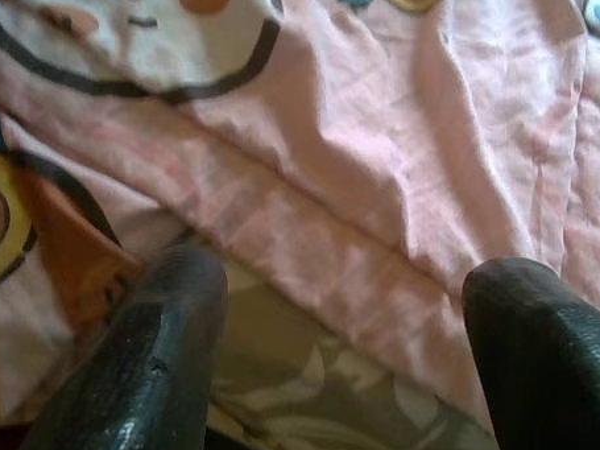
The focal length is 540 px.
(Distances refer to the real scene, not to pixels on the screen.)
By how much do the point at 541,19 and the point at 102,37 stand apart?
0.300m

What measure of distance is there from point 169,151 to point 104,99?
0.044m

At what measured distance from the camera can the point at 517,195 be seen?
11.96 inches

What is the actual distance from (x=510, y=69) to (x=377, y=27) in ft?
0.307

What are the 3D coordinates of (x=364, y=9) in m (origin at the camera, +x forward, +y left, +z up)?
(0.362, -0.043, 0.143)

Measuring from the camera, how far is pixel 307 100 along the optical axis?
30.8cm

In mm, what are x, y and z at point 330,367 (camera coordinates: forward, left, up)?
(306, -17, -84)

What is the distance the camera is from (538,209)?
0.300 m

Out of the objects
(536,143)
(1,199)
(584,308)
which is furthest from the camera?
(536,143)

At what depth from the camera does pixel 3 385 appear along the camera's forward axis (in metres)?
0.283

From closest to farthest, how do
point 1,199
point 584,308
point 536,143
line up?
point 584,308 < point 1,199 < point 536,143

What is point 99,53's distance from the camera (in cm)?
29.6

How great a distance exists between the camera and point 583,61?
364mm

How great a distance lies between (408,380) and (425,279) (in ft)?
0.191

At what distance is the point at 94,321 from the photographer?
30.0 cm

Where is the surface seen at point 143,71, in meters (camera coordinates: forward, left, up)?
(0.299, 0.087, 0.084)

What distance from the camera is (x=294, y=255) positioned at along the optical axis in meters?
0.300

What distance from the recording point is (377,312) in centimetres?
29.0

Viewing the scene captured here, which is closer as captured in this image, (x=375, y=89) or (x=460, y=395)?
(x=460, y=395)

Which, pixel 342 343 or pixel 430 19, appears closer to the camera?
pixel 342 343

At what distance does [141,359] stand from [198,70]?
0.877ft

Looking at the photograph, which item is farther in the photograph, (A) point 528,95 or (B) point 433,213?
(A) point 528,95

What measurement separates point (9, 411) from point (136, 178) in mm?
147
